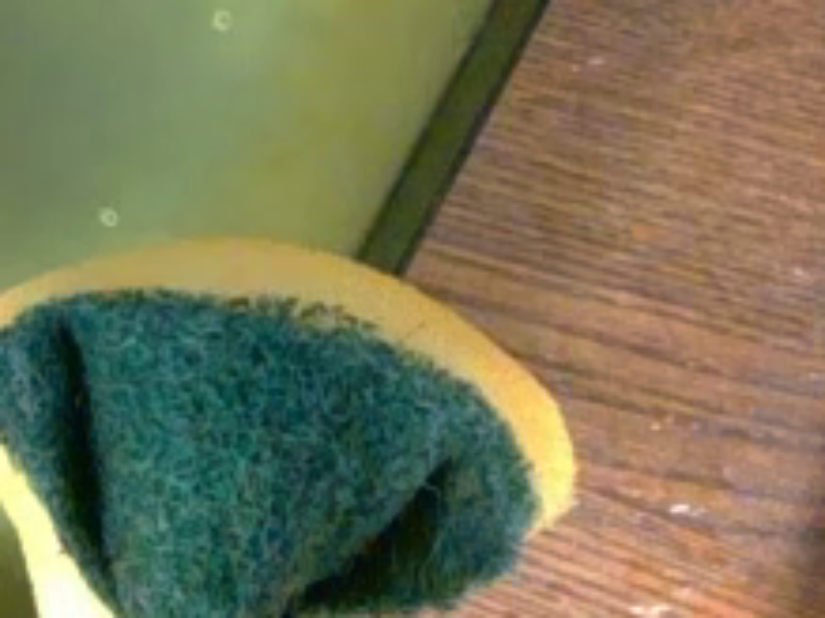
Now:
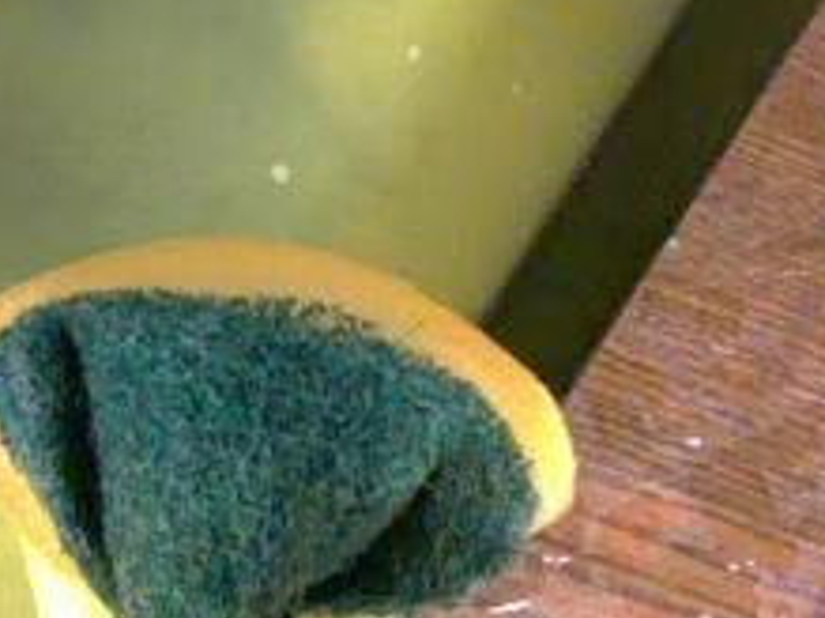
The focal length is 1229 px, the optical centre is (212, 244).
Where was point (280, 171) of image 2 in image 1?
[221, 21]
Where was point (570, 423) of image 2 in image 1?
[519, 237]
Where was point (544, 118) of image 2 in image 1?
out of view
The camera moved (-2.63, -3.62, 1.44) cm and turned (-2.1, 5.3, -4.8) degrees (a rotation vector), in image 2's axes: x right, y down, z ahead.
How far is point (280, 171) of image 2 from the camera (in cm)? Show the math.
Same point in image 1: (221, 21)
Lens distortion: small
With the camera's turn undone = (221, 21) rotated by (2.1, -5.3, 4.8) degrees = (128, -30)
Disparity in y = -30 - 171 = -201 px
Pixels from centre = -30 - 244 = -274 px
Depth = (focal length * move down - pixels from centre * move ahead) / disparity = (1229 * (-3.62) - (-274) * 1.44) / (-201) = (-4448.98 - (-394.56)) / (-201) = -4054.42 / (-201) = 20.2 cm
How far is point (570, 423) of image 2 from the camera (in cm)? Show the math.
Same point in image 1: (519, 237)
Lens distortion: small
With the camera's turn undone = (519, 237) rotated by (2.1, -5.3, 4.8) degrees = (402, 213)
Disparity in y = 213 - 423 = -210 px
Pixels from centre = 213 - 244 = -31 px
Depth = (focal length * move down - pixels from centre * move ahead) / disparity = (1229 * (-3.62) - (-31) * 1.44) / (-210) = (-4448.98 - (-44.64)) / (-210) = -4404.34 / (-210) = 21.0 cm
